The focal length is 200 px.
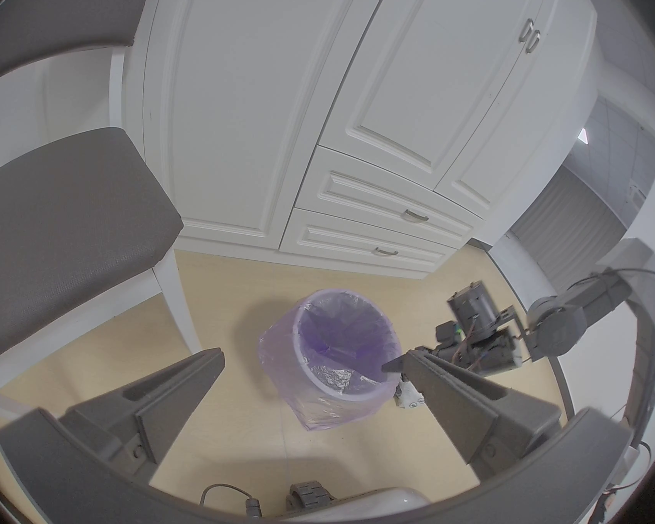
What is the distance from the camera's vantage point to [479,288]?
0.219 metres

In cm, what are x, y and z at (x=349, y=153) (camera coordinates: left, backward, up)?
(-5.7, -44.4, 26.2)

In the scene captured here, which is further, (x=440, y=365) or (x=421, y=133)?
(x=421, y=133)

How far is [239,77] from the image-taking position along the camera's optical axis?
0.268 meters

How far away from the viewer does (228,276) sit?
23.87 inches

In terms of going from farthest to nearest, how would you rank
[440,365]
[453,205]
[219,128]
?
[453,205] > [219,128] > [440,365]

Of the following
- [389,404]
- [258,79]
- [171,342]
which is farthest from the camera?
[389,404]

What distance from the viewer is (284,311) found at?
2.018 ft

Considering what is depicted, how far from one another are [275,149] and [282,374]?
0.461 metres

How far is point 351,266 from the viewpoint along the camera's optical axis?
817 millimetres

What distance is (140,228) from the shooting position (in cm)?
12.2

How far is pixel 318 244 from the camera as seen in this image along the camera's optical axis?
66.9 cm

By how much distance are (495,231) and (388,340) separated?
2.257 m

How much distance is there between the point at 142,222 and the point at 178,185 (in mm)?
388

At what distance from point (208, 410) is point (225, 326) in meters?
0.224

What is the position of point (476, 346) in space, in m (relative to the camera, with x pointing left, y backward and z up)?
(-0.195, -0.216, -0.110)

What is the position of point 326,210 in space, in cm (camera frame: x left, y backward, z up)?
(0.3, -56.8, 14.8)

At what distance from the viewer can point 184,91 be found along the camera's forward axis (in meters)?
0.252

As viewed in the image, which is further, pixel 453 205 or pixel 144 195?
pixel 453 205

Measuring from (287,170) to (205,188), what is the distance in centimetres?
21.5

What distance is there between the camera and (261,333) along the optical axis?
0.539m

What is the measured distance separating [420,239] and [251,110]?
0.705 m

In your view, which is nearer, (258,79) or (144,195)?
(144,195)
